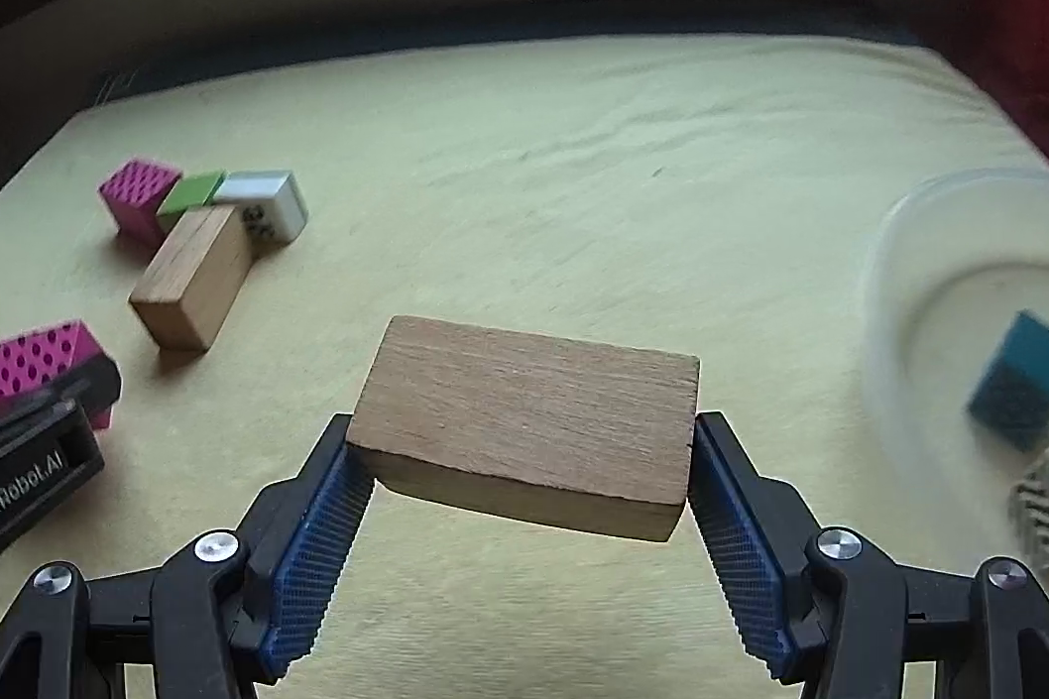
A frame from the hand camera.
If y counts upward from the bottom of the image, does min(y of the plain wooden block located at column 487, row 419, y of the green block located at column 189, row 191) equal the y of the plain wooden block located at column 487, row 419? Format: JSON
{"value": "yes"}
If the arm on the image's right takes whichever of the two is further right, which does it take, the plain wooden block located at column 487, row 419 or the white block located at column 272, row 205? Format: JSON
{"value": "the plain wooden block"}
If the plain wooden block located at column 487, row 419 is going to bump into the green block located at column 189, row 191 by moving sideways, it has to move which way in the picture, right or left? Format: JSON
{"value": "left"}
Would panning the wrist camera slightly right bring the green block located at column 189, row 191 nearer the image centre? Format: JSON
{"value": "no"}
